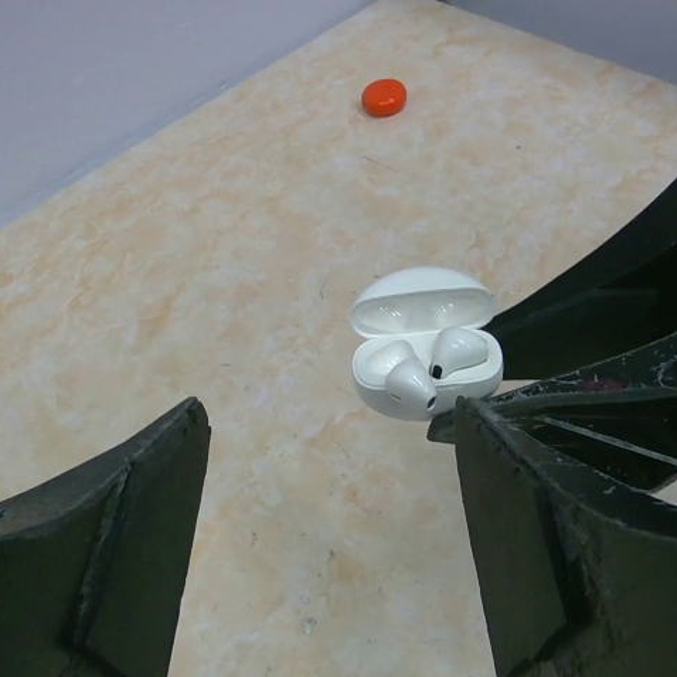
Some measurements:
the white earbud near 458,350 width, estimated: 17 mm
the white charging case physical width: 43 mm
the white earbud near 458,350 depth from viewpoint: 170 mm
